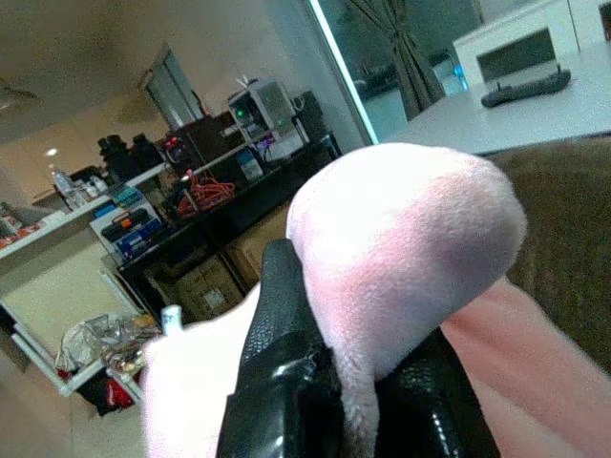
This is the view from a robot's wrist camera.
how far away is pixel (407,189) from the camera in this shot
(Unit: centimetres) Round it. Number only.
6

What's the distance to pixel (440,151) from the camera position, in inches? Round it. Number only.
3

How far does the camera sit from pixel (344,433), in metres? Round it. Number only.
0.06

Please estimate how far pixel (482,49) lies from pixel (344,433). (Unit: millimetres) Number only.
1516

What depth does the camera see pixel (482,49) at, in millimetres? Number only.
1306

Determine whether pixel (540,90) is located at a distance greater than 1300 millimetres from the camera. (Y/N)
N

